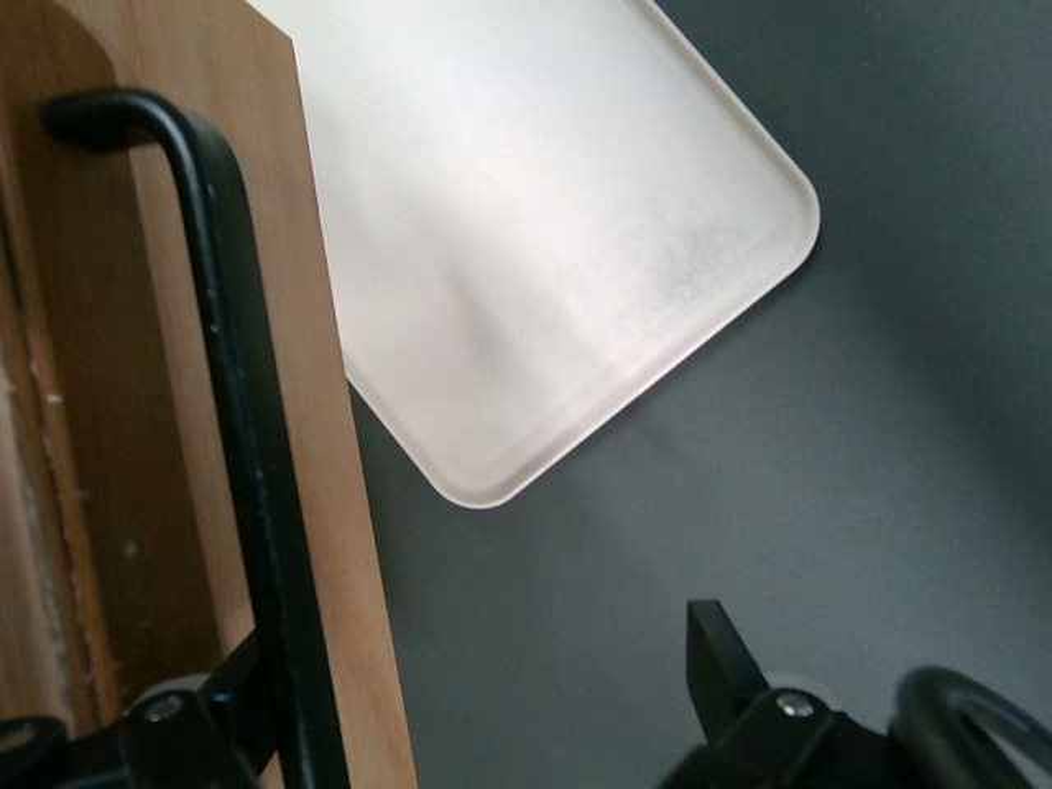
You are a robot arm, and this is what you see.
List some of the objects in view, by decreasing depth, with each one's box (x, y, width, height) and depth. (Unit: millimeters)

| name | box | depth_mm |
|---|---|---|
| white plastic tray | [255, 0, 564, 508] | 362 |
| wooden drawer | [0, 0, 416, 787] | 122 |

